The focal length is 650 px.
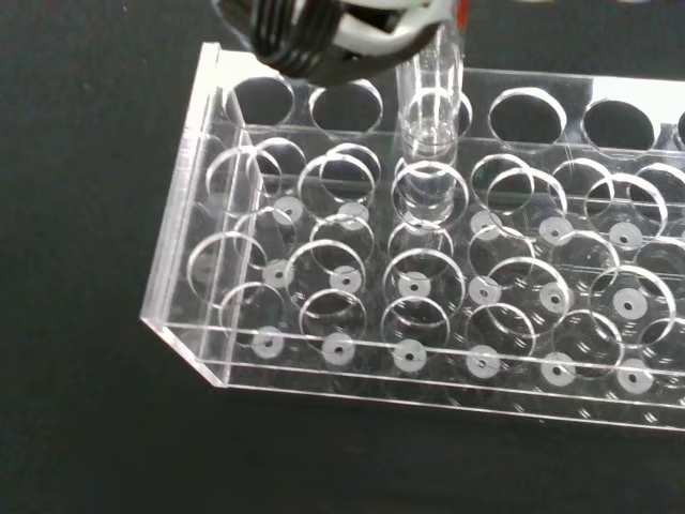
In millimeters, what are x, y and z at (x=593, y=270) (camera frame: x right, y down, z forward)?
(87, 4, 231)

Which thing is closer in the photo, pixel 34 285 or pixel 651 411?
pixel 651 411

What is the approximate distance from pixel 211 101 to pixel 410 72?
0.186ft

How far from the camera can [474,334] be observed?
0.733 ft

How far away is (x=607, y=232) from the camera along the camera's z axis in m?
0.237

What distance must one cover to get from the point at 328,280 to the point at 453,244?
4.7cm

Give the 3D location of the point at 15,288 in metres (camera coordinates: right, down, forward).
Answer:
(-0.119, 0.011, 0.238)

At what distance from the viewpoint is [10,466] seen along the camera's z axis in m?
0.214

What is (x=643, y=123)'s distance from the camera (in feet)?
0.837

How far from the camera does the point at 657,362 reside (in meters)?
0.218

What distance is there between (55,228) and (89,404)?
2.74 inches

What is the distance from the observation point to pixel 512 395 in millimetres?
216

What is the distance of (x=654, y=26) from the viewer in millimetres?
276

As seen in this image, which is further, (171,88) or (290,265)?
(171,88)

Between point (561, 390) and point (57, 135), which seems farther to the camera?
point (57, 135)

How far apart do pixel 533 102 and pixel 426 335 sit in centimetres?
10.7

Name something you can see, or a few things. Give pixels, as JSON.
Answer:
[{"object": "clear rack", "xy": [267, 353]}]

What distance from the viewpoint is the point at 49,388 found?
223mm
